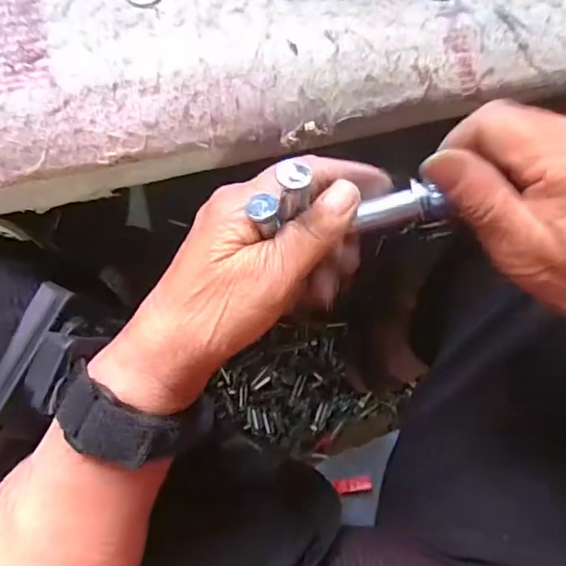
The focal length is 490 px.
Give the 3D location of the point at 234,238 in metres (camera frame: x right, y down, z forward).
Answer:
(-0.019, -0.018, 0.193)

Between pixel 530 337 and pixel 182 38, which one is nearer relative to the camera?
pixel 182 38

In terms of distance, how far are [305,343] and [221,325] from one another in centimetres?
47.8

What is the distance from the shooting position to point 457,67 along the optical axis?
25.1cm

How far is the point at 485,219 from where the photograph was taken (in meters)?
0.191

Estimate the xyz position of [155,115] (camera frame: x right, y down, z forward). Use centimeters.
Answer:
(-6.1, -8.0, 22.9)

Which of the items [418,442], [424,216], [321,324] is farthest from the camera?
[321,324]

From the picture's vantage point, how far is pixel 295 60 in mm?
236

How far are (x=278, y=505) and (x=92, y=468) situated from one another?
0.168 metres

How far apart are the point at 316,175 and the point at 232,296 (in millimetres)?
66

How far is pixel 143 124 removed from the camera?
230mm

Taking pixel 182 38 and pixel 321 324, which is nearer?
pixel 182 38

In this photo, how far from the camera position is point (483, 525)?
34.9 centimetres

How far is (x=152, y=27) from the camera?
23.6 centimetres

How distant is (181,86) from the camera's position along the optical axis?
0.230m

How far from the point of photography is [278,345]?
0.656m

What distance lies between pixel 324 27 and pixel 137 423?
206mm

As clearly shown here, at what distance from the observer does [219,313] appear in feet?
0.633

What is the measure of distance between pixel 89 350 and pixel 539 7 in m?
0.287

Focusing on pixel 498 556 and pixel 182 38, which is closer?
pixel 182 38

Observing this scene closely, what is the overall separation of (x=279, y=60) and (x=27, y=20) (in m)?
0.125

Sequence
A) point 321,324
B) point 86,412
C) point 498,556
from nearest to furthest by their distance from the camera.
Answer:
point 86,412 < point 498,556 < point 321,324

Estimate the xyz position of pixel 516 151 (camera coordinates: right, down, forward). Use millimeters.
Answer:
(90, -51, 193)
